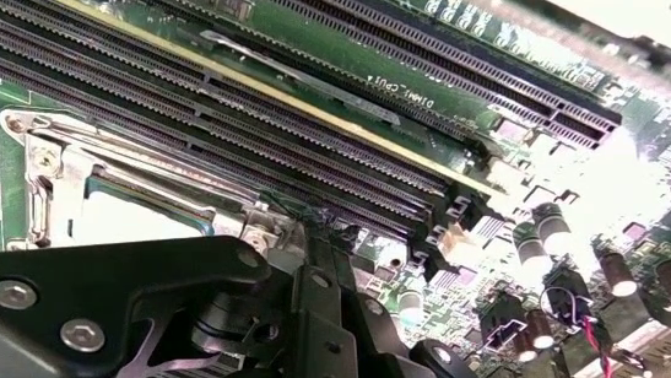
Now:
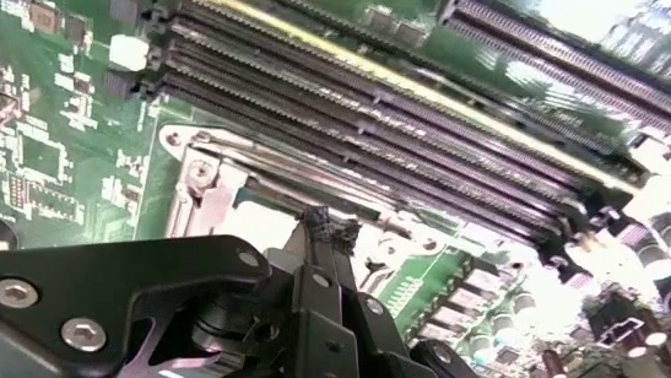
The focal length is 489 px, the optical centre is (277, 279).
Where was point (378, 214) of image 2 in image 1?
[241, 205]
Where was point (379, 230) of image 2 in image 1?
[239, 222]
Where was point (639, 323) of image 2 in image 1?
[523, 325]
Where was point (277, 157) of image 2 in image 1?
[124, 144]
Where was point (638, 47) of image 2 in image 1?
[478, 17]
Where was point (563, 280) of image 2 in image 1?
[427, 277]
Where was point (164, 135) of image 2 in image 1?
[6, 120]
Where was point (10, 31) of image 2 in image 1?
out of view
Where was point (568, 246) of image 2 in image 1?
[430, 240]
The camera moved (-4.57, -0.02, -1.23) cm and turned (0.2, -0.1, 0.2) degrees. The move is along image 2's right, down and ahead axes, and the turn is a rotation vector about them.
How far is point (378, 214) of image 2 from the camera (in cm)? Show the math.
In image 1: (241, 205)
Lens distortion: small
Corrected for the turn = (241, 205) rotated by (-0.2, 0.1, -0.2) degrees = (242, 207)
Shift in x = 242 − 378 = -136 px
Pixels from centre = 242 − 277 = -35 px
Depth = (focal length × move right − pixels from centre × move ahead) / shift = (489 × (-4.57) − (-35) × (-1.23)) / (-136) = (-2234.73 − 43.05) / (-136) = -2277.78 / (-136) = 16.7 cm
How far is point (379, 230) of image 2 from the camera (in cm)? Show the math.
In image 1: (239, 222)
Lens distortion: small
Corrected for the turn = (239, 222) rotated by (-0.2, 0.1, -0.2) degrees = (240, 224)
Shift in x = 240 − 379 = -139 px
Pixels from centre = 240 − 277 = -37 px
Depth = (focal length × move right − pixels from centre × move ahead) / shift = (489 × (-4.57) − (-37) × (-1.23)) / (-139) = (-2234.73 − 45.51) / (-139) = -2280.24 / (-139) = 16.4 cm
